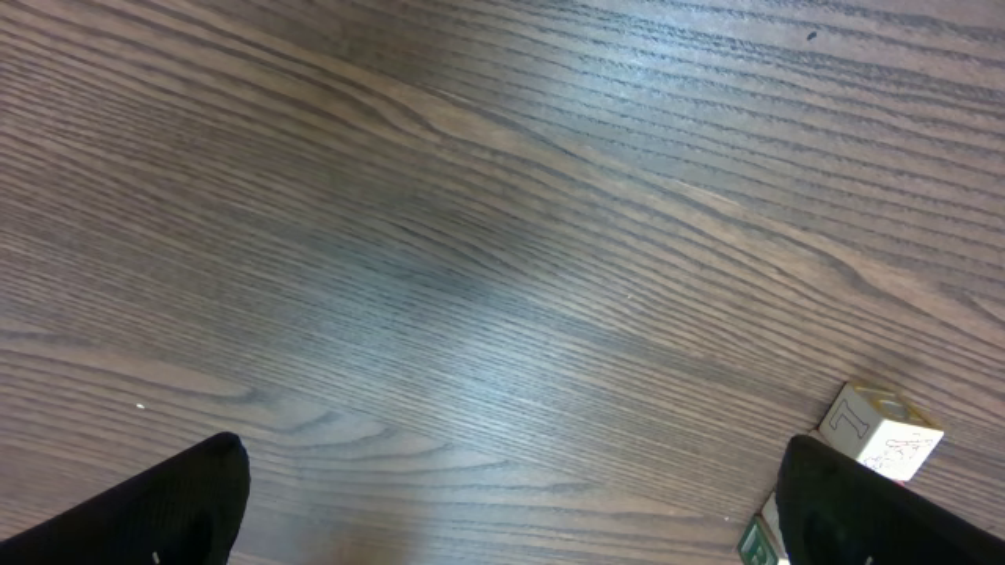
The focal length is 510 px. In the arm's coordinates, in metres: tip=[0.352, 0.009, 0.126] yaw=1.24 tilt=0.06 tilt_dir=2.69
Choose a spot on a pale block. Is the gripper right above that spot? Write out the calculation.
Pale block: at (873, 426)
Where the gripper would land: (501, 240)
Gap right in the image ≈ 0.169 m
Gap up in the image ≈ -0.077 m
Image right, in the arm's axes = (cos(yaw), sin(yaw)) = (cos(1.24), sin(1.24)) = (0.325, 0.946)
Image up, in the arm's axes = (-sin(yaw), cos(yaw)) = (-0.946, 0.325)
Move = gap right · image right + gap up · image up = 0.169 · (0.325, 0.946) + (-0.077) · (-0.946, 0.325) = (0.128, 0.135) m
Goal = tip + move = (0.352, 0.009) + (0.128, 0.135) = (0.480, 0.144) m
Distance to move = √(0.128² + 0.135²) = 0.186 m
Lined up (within 0.02 m)? 0.186 ≥ 0.02, so no
